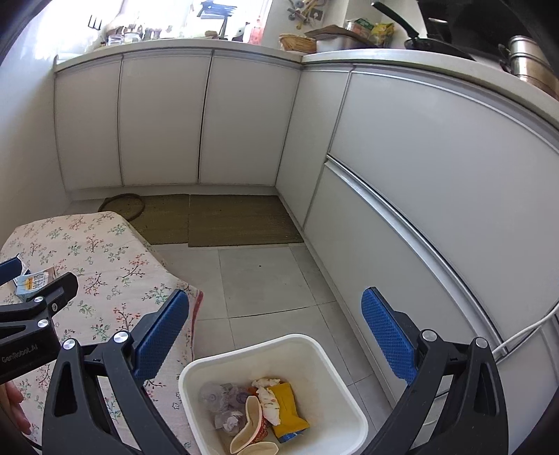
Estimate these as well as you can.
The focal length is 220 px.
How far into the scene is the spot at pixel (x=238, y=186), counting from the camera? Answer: approximately 109.3 centimeters
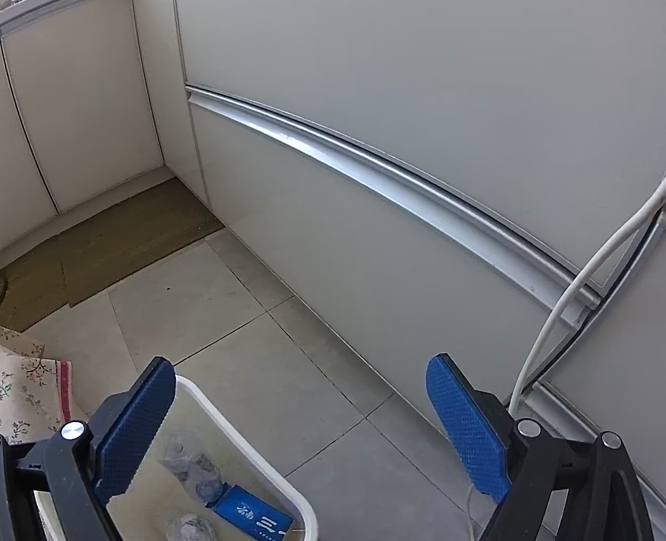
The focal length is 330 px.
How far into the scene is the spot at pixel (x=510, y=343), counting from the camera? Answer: approximately 26.1 centimeters
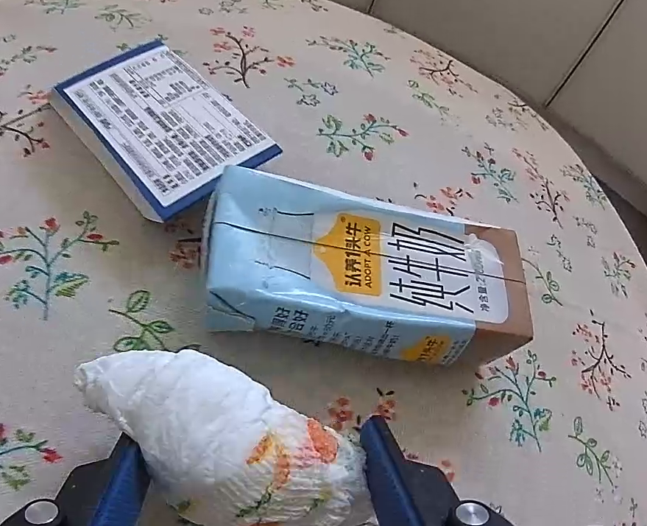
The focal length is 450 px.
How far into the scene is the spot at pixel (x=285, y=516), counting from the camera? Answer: approximately 9.5 centimeters
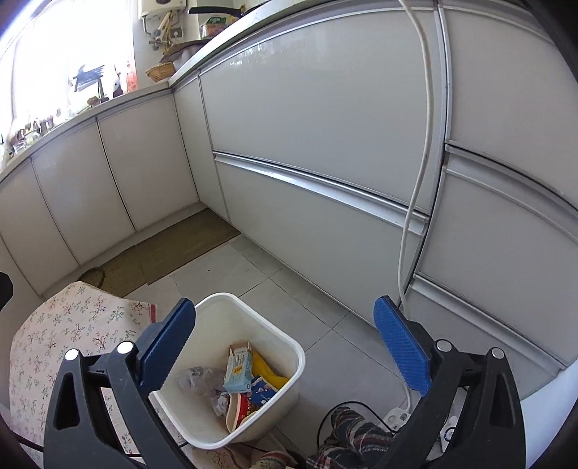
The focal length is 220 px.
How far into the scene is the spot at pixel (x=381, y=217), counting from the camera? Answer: approximately 33.3 centimeters
